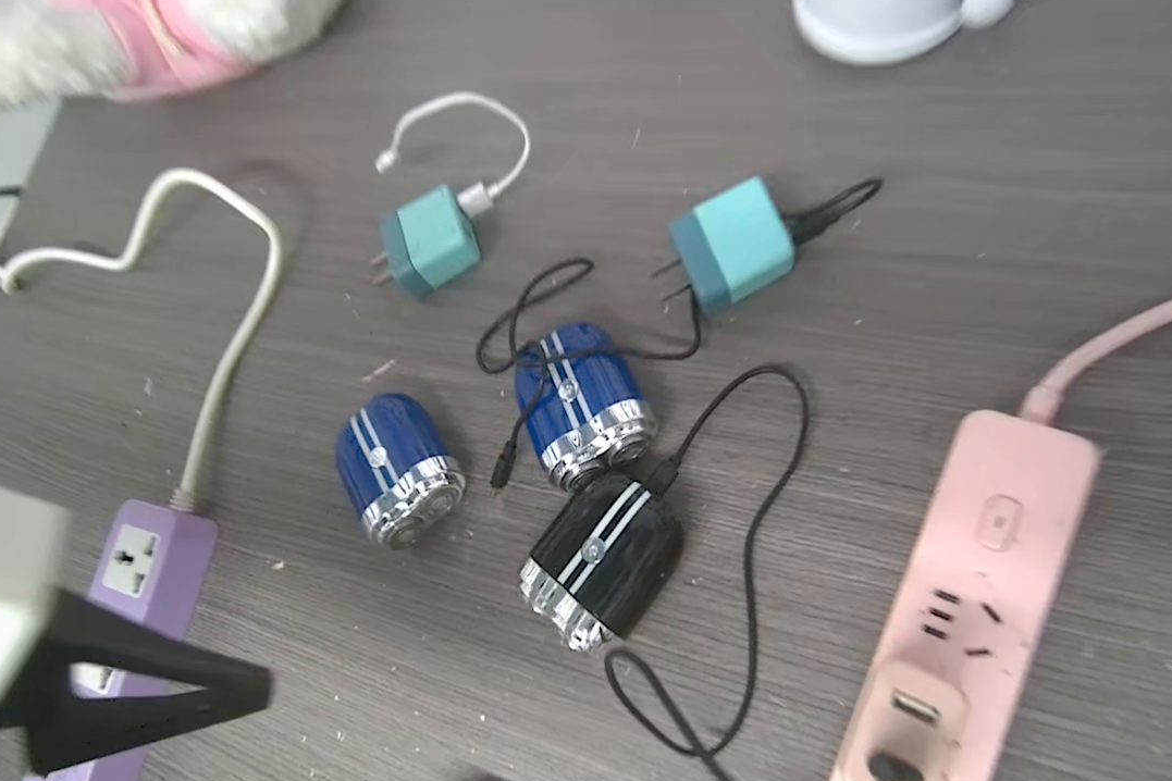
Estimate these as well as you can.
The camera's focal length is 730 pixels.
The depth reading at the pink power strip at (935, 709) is 9.8 inches.
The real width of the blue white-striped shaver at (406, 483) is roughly 2.1 inches.
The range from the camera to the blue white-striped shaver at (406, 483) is 14.0 inches.
